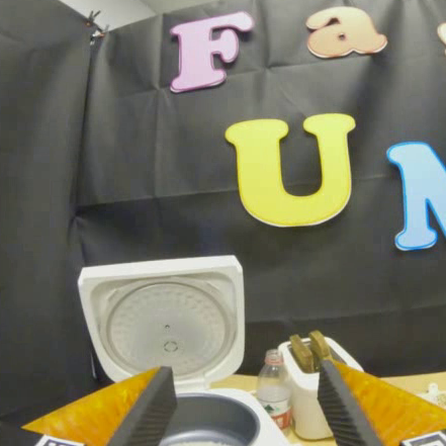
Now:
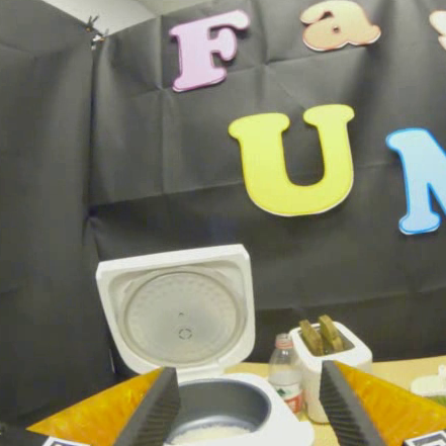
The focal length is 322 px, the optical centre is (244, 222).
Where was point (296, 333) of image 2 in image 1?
[286, 347]
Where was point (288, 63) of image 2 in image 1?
[290, 68]
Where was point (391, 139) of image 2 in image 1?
[392, 151]
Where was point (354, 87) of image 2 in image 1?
[356, 97]
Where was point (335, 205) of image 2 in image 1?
[330, 217]
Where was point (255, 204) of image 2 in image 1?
[248, 213]
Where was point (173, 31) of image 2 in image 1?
[174, 30]
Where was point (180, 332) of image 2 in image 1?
[165, 344]
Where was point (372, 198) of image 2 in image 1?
[369, 212]
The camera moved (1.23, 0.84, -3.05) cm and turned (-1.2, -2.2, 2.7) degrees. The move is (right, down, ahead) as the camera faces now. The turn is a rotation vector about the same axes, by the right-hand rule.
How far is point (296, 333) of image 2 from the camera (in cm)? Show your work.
Same point in image 1: (286, 347)
Lens distortion: too large to triangulate
Depth: about 71.5 cm
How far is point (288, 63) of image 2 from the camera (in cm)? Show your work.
Same point in image 1: (290, 68)
Lens distortion: too large to triangulate
Depth: about 89.2 cm
